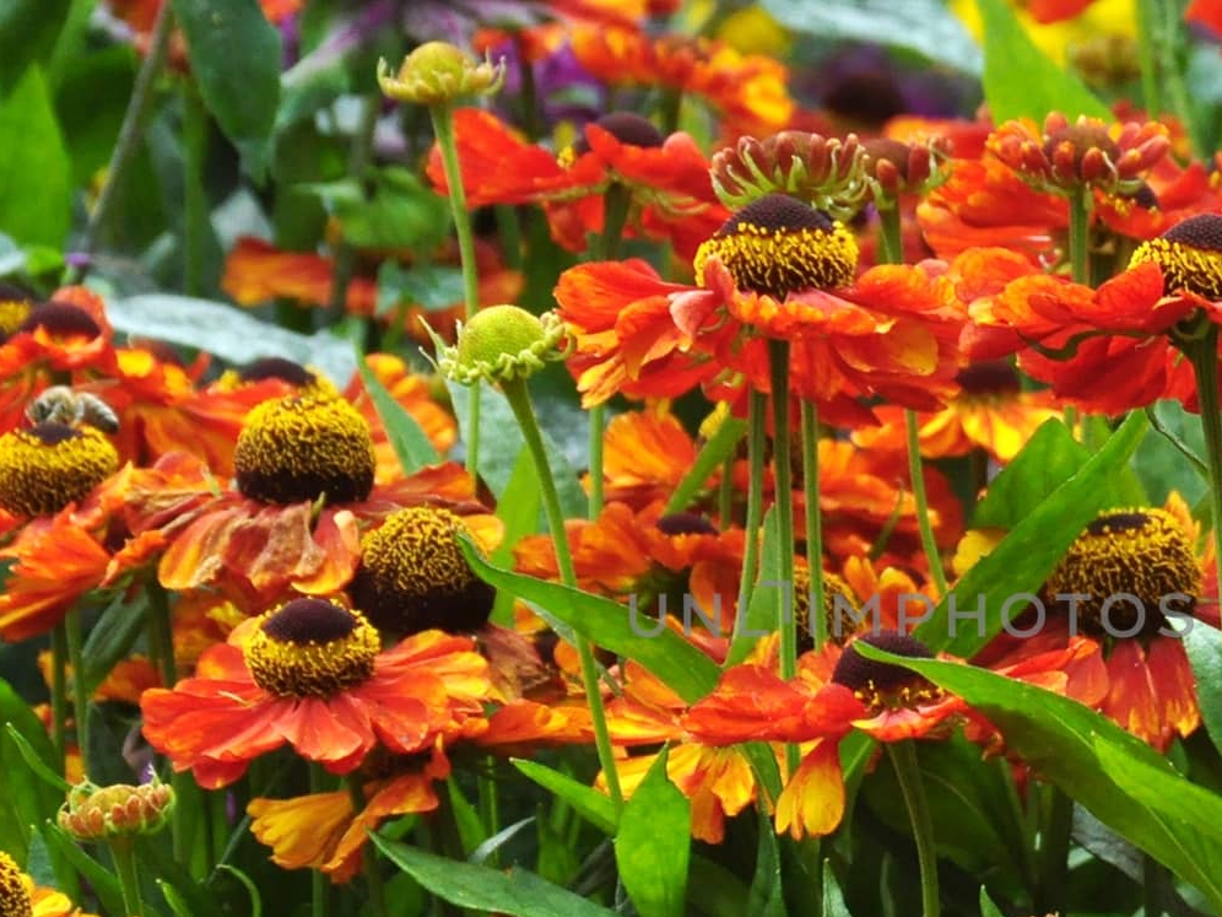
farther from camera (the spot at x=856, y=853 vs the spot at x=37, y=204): The spot at x=37, y=204.
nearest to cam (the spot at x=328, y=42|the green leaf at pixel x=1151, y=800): The green leaf at pixel x=1151, y=800.
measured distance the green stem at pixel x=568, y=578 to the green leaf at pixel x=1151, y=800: 11.2 centimeters.
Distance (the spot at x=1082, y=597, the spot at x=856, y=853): 5.1 centimeters.
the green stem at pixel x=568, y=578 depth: 59.0 centimeters.
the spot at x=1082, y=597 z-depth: 62.2 centimeters.
